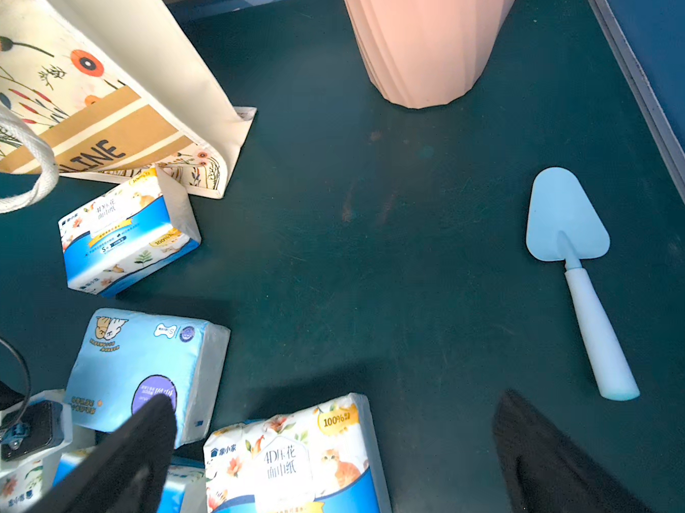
### Is the canvas bag at pixel <60, 56> less than 200 millimeters from where the fingers end?
No.

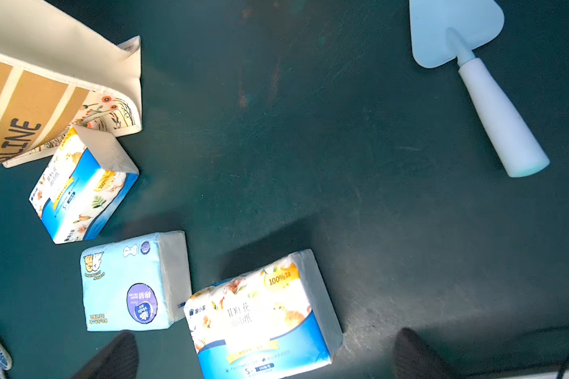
### Is the light-blue trowel at pixel <460, 36> less than 500 millimeters from where the fingers end?
Yes.

